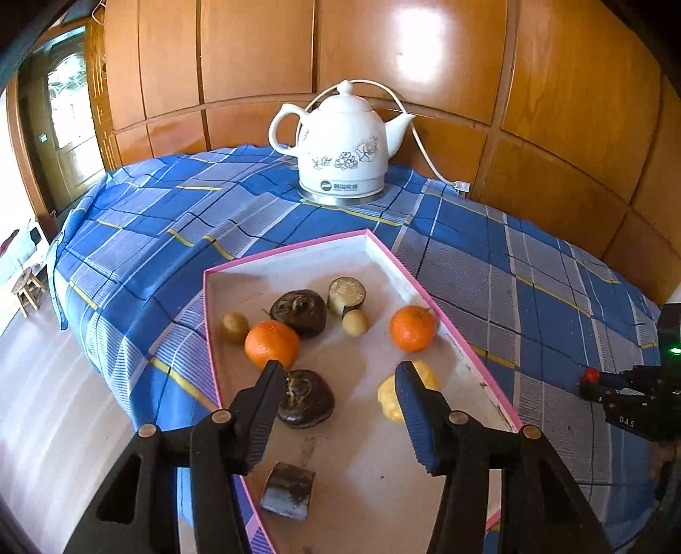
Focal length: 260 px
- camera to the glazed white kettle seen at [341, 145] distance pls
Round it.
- Somewhere near 33 cm.
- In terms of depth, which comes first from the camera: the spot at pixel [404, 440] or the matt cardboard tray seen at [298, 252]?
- The spot at pixel [404, 440] is closer.
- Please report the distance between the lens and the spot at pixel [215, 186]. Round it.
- Somewhere near 46 cm.
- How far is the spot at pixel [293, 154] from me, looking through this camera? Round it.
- The spot at pixel [293, 154] sits about 39 cm away.
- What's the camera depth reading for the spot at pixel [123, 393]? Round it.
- Maybe 18 cm.
